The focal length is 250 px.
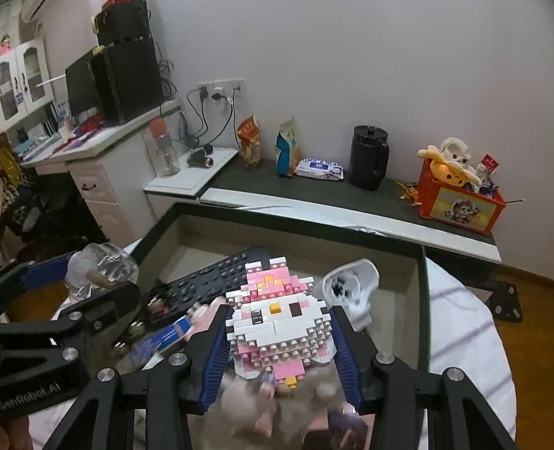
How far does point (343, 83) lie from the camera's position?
32.56 inches

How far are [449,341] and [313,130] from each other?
961 mm

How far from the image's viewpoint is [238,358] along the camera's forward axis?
0.090 metres

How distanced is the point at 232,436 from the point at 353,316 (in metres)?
0.139

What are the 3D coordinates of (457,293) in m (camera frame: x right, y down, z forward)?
(0.206, 0.072, 0.224)

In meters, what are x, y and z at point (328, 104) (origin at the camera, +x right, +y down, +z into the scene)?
(0.201, -0.485, 0.905)

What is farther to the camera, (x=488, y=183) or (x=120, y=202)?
(x=120, y=202)

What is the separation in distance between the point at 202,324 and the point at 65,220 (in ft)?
5.312

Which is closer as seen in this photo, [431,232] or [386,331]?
[386,331]

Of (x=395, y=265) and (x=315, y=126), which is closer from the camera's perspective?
(x=395, y=265)

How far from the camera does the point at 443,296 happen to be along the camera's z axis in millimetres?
222

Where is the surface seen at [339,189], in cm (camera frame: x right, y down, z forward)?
(23.9, -13.7, 93.1)

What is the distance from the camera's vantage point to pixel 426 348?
0.140m

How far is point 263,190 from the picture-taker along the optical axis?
94.7cm

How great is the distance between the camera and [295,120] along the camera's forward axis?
99.2 cm

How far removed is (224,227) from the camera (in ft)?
0.916

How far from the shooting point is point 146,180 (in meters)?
1.007

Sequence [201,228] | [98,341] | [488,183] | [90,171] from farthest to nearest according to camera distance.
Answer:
[90,171], [488,183], [201,228], [98,341]

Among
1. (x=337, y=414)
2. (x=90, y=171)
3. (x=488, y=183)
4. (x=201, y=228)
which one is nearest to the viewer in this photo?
(x=337, y=414)

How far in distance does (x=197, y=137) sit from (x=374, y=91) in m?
0.855

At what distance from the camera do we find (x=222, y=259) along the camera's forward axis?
0.282 m

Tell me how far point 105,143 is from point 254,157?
628mm
